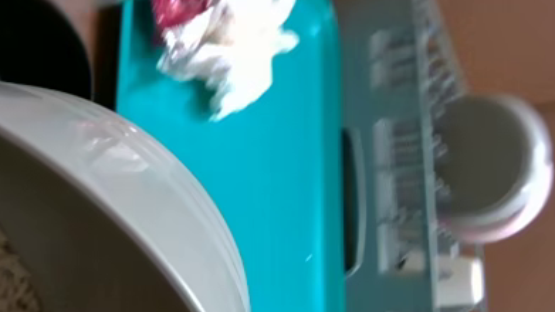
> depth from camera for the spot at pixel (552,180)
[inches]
43 inches
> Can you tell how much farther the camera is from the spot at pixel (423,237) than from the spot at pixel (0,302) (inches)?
13 inches
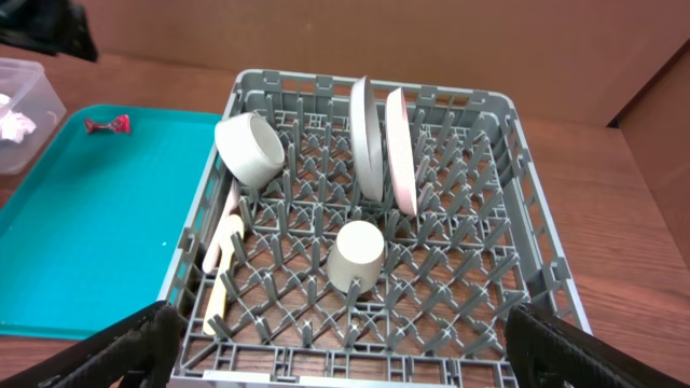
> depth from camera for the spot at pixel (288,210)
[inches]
22 inches
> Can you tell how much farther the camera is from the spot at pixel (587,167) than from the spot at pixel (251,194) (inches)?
5 inches
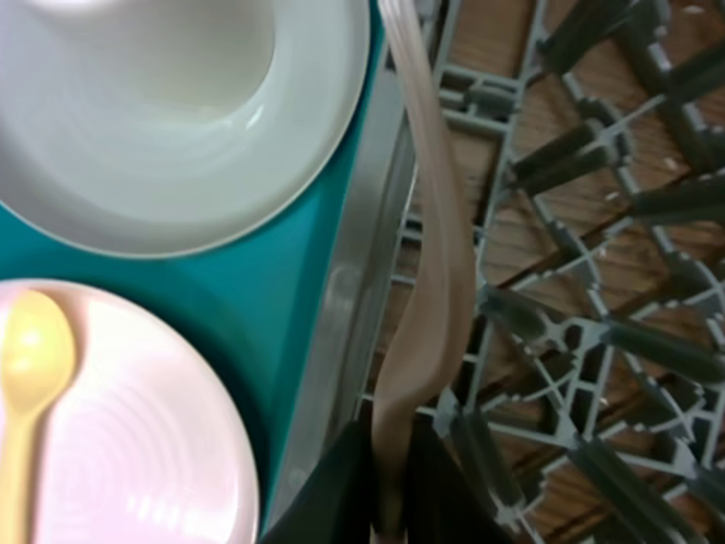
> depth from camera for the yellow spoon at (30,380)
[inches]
9 inches
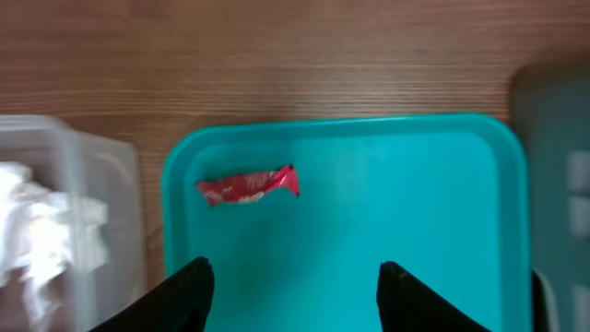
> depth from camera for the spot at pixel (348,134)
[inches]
10 inches
